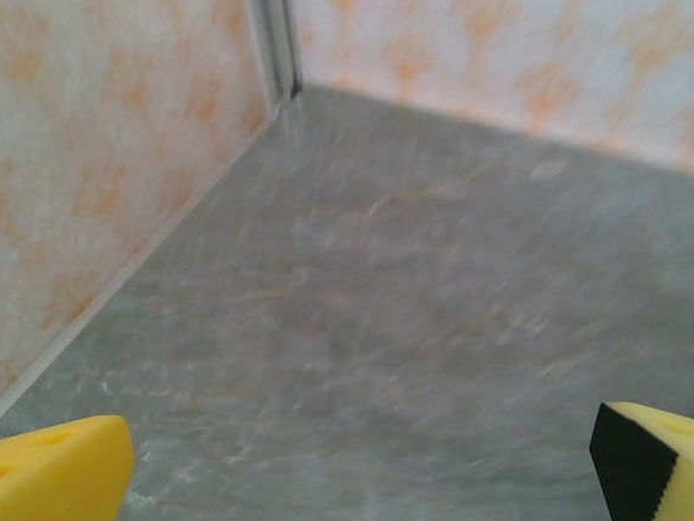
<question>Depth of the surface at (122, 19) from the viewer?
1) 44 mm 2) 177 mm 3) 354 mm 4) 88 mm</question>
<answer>3</answer>
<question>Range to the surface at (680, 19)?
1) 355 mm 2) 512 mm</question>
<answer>1</answer>
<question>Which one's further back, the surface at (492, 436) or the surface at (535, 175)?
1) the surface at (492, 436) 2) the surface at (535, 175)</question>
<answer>2</answer>
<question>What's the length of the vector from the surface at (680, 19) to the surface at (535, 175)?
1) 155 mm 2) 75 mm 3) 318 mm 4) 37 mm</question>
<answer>1</answer>
